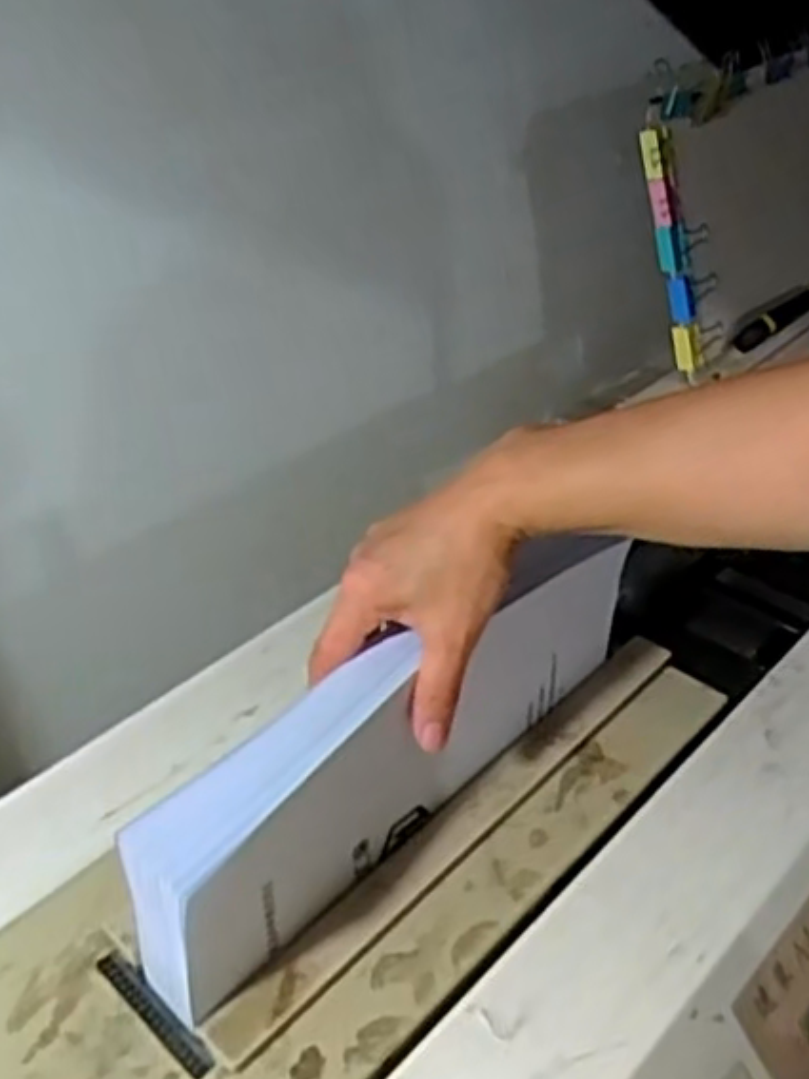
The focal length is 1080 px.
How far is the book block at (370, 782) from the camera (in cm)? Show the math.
Opposite edges: (143, 974), (625, 539)
Physical size ≈ 32.1 cm
Size in the image = √((625 - 143)² + (974 - 539)²) = 649 px
Distance = focal length · physical size / size in the image = 1080 · 32.1 / 649 = 53.4 cm
